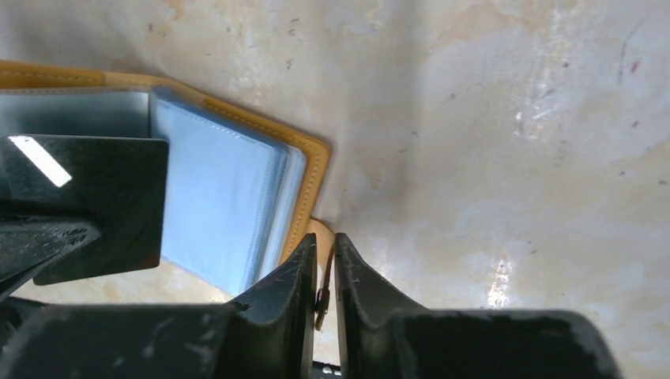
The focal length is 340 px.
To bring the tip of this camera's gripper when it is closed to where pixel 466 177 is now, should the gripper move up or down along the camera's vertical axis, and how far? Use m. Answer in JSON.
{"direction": "up", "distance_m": 0.026}

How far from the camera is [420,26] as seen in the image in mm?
113

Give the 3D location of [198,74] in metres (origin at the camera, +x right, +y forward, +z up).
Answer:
(-0.057, 0.143, 0.049)

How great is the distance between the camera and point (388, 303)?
0.247ft

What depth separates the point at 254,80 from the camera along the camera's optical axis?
138 millimetres

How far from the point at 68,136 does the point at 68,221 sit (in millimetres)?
37

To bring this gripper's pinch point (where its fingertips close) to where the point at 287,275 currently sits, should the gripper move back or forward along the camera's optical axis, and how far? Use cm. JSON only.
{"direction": "back", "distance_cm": 5.5}

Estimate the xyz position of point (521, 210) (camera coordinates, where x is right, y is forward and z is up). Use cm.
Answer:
(7.4, 13.5, -0.7)

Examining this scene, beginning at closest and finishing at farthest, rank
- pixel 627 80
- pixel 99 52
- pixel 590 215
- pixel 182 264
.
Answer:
pixel 627 80, pixel 590 215, pixel 99 52, pixel 182 264

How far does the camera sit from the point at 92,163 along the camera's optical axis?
13.8 cm

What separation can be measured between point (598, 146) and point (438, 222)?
0.207 ft

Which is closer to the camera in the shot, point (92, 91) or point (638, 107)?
point (638, 107)

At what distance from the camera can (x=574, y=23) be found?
102 mm

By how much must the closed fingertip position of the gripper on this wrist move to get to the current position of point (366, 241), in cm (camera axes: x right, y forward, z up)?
(1.9, 1.4, -0.3)

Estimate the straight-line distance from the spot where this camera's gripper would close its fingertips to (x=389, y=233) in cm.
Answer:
3.0

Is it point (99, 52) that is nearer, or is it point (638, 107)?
point (638, 107)

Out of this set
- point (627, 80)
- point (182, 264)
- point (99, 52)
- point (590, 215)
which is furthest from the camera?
point (182, 264)

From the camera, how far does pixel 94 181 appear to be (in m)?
0.14

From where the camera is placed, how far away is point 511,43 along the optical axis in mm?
109

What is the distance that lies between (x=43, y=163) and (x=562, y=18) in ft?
0.62

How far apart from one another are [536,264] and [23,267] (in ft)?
0.71

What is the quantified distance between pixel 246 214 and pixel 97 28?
0.10 meters

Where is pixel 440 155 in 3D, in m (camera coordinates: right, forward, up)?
(0.041, 0.133, 0.014)

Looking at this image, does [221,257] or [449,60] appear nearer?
[449,60]

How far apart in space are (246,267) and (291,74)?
0.320ft

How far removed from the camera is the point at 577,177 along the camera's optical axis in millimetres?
123

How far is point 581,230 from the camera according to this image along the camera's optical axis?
0.13 metres
